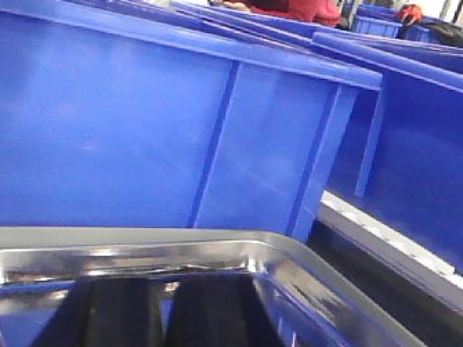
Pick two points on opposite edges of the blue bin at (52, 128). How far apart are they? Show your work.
Actual span ≈ 16.9 cm
Edges: (46, 225), (60, 1)
Span in the image = √((60 − 46)² + (225 − 1)²) = 224 px
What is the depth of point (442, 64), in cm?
94.1
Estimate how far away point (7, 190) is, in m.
0.495
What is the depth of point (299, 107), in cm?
59.2
